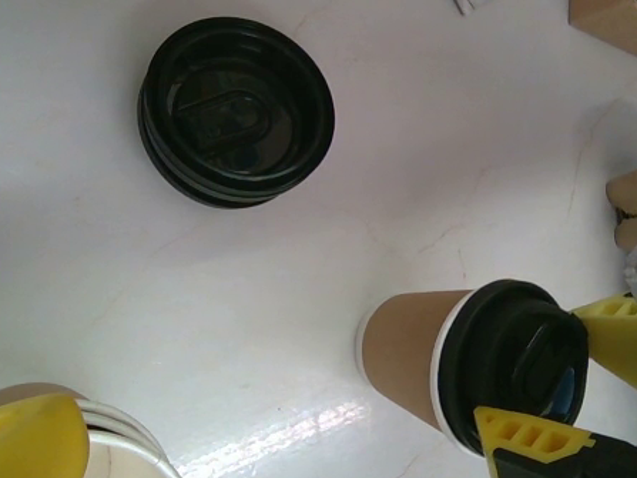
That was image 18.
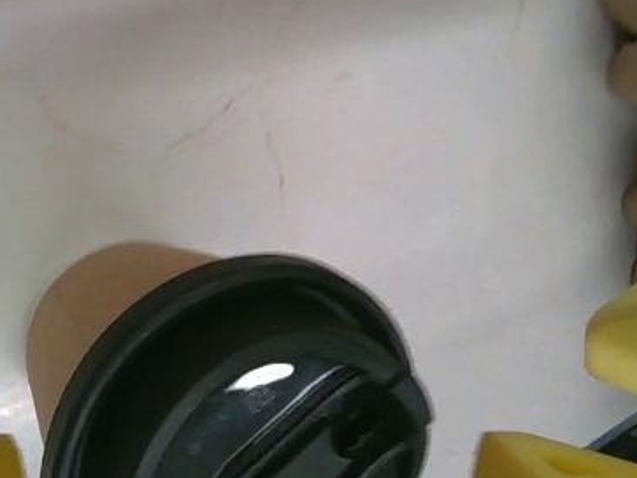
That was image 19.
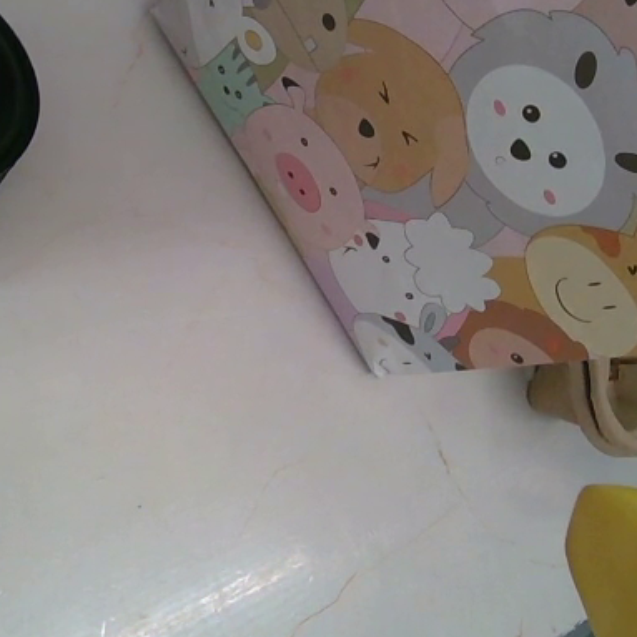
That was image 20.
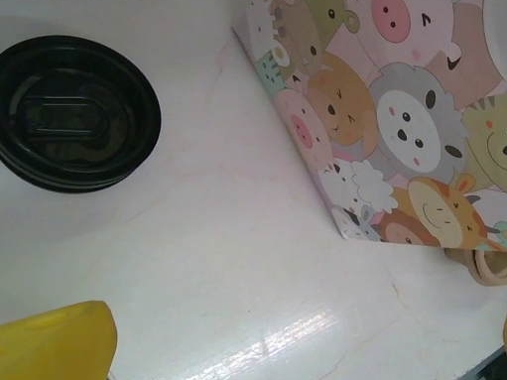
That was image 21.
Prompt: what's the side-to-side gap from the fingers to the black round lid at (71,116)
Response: 140 mm left

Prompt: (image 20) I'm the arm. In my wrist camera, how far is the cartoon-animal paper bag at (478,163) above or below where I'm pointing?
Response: 13 mm up

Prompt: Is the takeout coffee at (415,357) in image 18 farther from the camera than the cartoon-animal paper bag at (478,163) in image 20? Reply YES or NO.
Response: YES

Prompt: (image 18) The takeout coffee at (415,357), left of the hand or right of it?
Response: right

